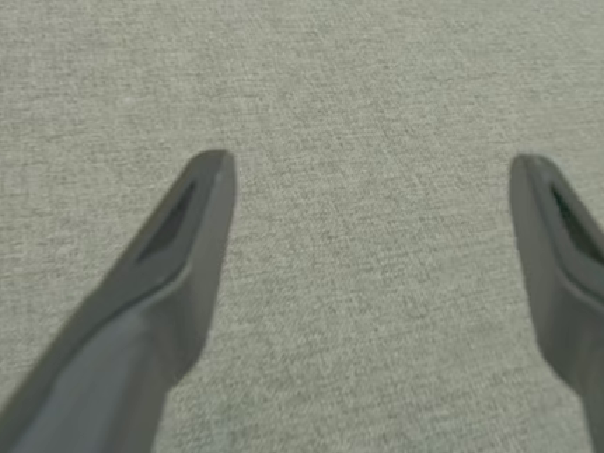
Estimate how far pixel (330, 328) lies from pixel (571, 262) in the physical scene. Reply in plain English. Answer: Approximately 9.0 cm.
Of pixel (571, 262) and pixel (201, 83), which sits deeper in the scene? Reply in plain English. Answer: My answer is pixel (201, 83).
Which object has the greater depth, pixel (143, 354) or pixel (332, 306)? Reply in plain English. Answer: Pixel (332, 306) is farther.
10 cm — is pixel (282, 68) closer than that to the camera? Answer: no
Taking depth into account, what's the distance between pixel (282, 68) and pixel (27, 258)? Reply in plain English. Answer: Around 10.4 cm, point to point.
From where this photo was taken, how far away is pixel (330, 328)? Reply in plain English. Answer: 16.7 cm, roughly.
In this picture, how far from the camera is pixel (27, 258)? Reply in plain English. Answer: 16.4 cm, roughly.
